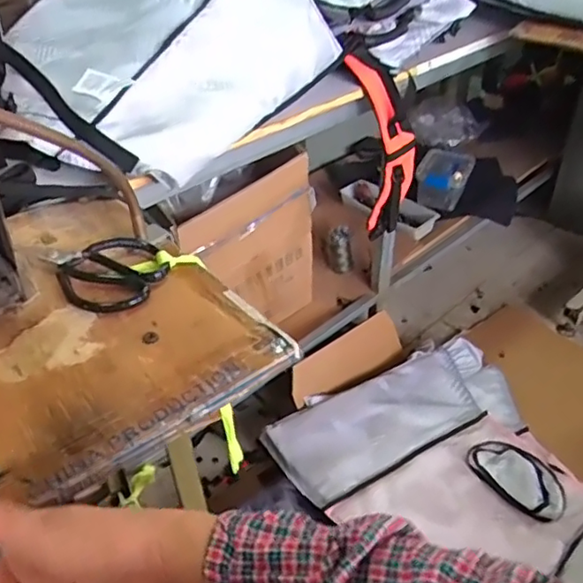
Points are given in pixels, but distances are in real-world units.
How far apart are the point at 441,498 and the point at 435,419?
9.35 inches

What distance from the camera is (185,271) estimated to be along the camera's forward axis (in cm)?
60.9

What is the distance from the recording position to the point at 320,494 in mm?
1182

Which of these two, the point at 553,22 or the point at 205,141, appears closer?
the point at 205,141

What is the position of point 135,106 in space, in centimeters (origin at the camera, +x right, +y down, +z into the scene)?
(-22.0, -26.1, 83.8)

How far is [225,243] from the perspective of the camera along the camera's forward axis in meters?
1.187

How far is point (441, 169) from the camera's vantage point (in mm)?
1803

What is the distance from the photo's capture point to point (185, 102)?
87.1cm

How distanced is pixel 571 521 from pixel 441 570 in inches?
37.22

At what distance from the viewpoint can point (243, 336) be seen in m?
0.532

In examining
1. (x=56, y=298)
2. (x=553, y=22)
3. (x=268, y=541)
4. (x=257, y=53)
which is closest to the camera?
(x=268, y=541)

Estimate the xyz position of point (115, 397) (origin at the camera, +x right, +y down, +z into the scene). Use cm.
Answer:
(-14.2, 8.5, 47.8)

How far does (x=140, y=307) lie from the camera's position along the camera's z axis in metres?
0.565

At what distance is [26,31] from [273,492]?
3.017ft

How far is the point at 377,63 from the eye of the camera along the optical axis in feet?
3.786

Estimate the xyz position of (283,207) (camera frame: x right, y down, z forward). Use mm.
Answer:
(-16, -177, 1247)

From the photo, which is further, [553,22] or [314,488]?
[553,22]

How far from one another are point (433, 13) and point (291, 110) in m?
0.444

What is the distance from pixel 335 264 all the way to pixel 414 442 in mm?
514

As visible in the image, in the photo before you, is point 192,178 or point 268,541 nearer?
point 268,541

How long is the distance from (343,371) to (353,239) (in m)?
0.376

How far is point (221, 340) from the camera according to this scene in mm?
530

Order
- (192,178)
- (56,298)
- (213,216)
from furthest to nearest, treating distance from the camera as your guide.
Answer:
(213,216) → (192,178) → (56,298)
